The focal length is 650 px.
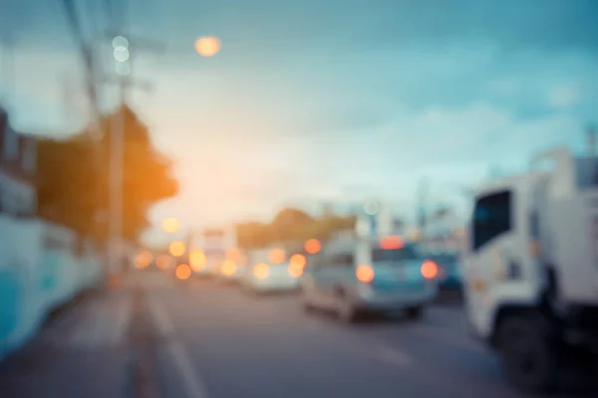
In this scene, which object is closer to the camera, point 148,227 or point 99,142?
point 99,142

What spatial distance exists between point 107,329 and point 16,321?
3541 millimetres

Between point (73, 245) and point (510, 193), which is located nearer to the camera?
point (510, 193)

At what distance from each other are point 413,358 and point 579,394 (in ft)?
10.3

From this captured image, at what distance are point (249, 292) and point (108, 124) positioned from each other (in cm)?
1840

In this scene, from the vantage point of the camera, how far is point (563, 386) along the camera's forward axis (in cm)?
728

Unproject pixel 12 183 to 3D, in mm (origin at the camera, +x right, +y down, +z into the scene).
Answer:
(-8924, -481, 20234)

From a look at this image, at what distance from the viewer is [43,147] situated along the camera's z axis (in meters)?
34.8

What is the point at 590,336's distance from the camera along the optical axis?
6758mm

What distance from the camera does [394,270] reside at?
13945 mm

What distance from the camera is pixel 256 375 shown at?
29.6 feet

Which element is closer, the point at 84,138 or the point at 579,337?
the point at 579,337

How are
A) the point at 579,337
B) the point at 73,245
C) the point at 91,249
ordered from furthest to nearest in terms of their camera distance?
the point at 91,249
the point at 73,245
the point at 579,337

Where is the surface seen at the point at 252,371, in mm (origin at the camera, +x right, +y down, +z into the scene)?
(-666, 2485, 9336)

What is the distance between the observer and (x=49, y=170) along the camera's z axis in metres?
33.9

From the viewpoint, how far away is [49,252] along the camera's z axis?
1923 cm

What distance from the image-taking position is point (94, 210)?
120 ft

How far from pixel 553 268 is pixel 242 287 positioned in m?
23.3

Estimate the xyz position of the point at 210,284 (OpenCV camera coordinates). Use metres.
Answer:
(-4.86, 4.69, 35.78)

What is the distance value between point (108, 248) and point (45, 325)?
1562 cm

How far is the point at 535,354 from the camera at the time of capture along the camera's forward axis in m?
7.34

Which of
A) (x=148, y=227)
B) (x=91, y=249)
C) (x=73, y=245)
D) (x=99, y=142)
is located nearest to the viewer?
(x=73, y=245)

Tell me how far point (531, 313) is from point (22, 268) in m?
10.0
